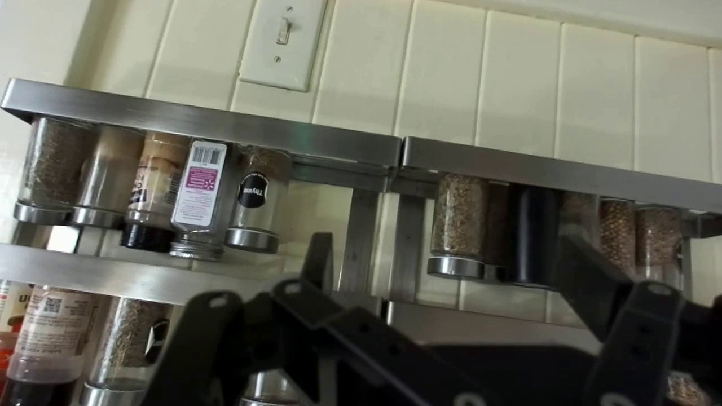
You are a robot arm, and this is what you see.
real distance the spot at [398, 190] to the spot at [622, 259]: 0.20 metres
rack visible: yes
